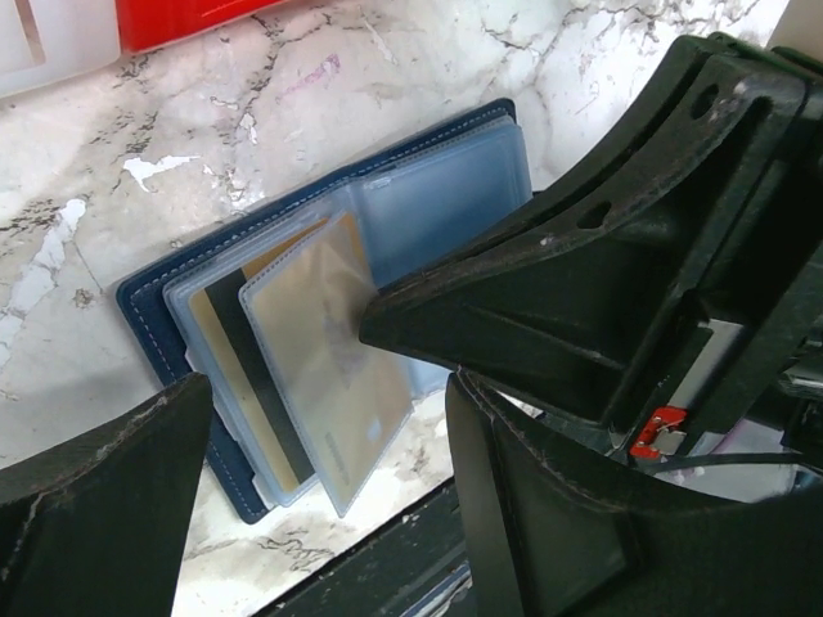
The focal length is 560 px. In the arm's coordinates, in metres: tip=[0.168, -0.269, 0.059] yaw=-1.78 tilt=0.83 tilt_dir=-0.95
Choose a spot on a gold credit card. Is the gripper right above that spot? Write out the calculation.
Gold credit card: pixel (322, 354)
Spot straight below the gripper: (292, 363)
Offset right in the image ≈ 0.013 m
Offset up in the image ≈ -0.001 m
Image right, in the arm's axes = (cos(yaw), sin(yaw)) = (cos(-1.78), sin(-1.78)) = (-0.208, -0.978)
Image up, in the arm's axes = (-sin(yaw), cos(yaw)) = (0.978, -0.208)
Move = offset right · image right + offset up · image up = 0.013 · (-0.208, -0.978) + (-0.001) · (0.978, -0.208) = (-0.004, -0.013) m
Goal = tip + move = (0.168, -0.269) + (-0.004, -0.013) = (0.164, -0.282) m
Length of the move = √((-0.004)² + (-0.013)²) = 0.014 m
Lined up (within 0.02 m)? 0.014 < 0.02, so yes
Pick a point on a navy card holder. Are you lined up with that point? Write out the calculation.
Navy card holder: pixel (144, 315)
Spot straight below the gripper: (292, 363)
Offset right in the image ≈ -0.035 m
Offset up in the image ≈ 0.016 m
Image right, in the arm's axes = (cos(yaw), sin(yaw)) = (cos(-1.78), sin(-1.78)) = (-0.208, -0.978)
Image up, in the arm's axes = (-sin(yaw), cos(yaw)) = (0.978, -0.208)
Move = offset right · image right + offset up · image up = -0.035 · (-0.208, -0.978) + 0.016 · (0.978, -0.208) = (0.023, 0.031) m
Goal = tip + move = (0.168, -0.269) + (0.023, 0.031) = (0.191, -0.238) m
Length of the move = √(0.023² + 0.031²) = 0.039 m
Lined up (within 0.02 m)? 0.039 ≥ 0.02, so no
